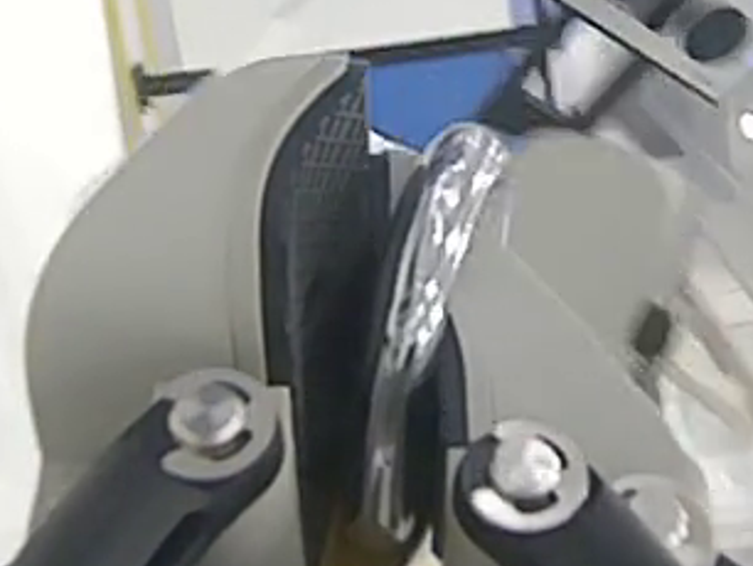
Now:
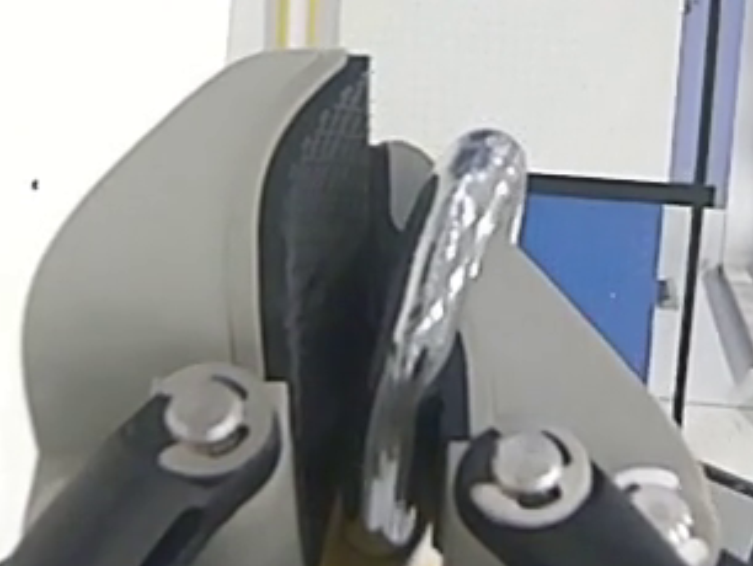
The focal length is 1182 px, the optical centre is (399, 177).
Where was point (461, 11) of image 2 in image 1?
out of view
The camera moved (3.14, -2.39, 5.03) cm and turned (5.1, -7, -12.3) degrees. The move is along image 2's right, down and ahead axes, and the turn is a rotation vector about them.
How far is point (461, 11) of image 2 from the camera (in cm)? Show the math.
Match in image 1: out of view, so can't triangulate
Depth ~ 317.0 cm
